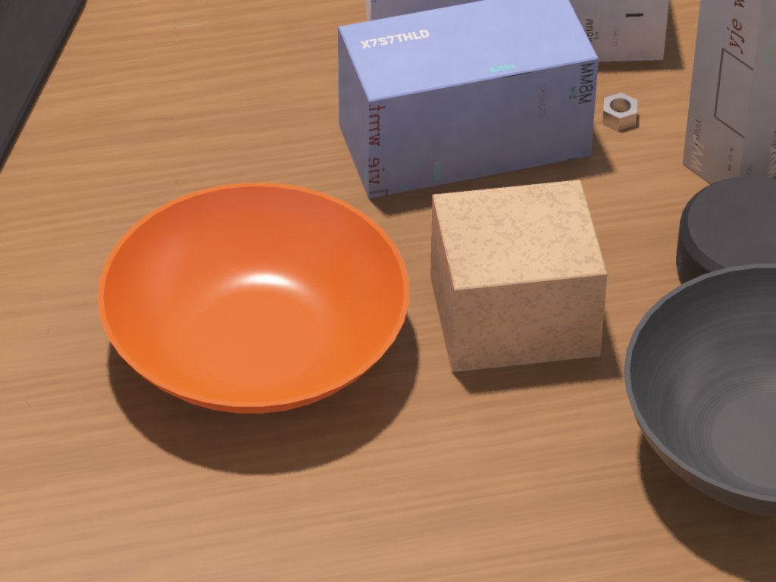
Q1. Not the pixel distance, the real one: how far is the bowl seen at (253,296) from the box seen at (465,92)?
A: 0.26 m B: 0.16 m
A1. B

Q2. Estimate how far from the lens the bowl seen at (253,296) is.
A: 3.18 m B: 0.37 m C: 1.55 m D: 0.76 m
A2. C

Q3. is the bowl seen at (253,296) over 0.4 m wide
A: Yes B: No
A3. B

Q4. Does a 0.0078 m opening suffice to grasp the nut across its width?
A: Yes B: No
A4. B

